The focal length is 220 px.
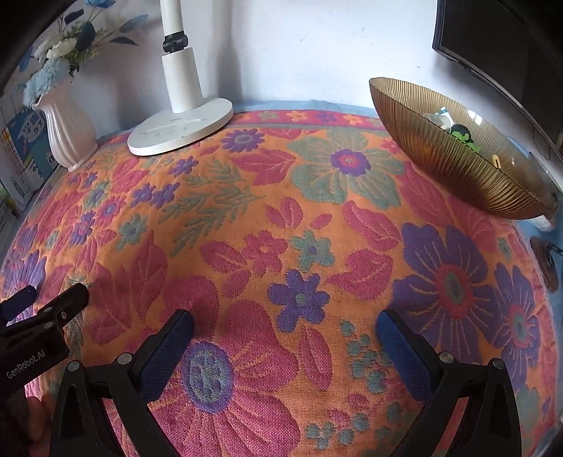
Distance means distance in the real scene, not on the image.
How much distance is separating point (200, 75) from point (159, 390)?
418 mm

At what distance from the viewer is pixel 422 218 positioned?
14.7 cm

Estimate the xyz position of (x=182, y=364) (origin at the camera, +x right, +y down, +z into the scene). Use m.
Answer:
(-0.052, 0.060, 0.091)

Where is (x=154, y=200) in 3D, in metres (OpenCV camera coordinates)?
(-0.110, -0.041, 0.158)

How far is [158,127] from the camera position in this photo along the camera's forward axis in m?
0.220

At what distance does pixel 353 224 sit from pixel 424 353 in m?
0.097

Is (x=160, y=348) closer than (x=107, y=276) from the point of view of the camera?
Yes

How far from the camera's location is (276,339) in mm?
101

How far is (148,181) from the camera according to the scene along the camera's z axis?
0.174m

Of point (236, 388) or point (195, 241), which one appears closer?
point (236, 388)

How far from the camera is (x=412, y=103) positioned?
0.752 ft

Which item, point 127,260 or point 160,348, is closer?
point 160,348

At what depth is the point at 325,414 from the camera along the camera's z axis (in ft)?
0.259

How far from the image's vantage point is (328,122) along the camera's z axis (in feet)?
0.759

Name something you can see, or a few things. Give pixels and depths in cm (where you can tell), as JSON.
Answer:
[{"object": "floral cloth", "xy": [282, 229], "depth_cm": 14.0}, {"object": "dark screen", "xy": [500, 46]}, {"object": "ribbed golden bowl", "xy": [454, 155], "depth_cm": 10.8}]

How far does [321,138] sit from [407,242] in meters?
0.144

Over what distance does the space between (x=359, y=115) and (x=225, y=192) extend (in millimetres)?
232

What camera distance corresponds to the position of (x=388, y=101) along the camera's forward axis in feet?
0.444
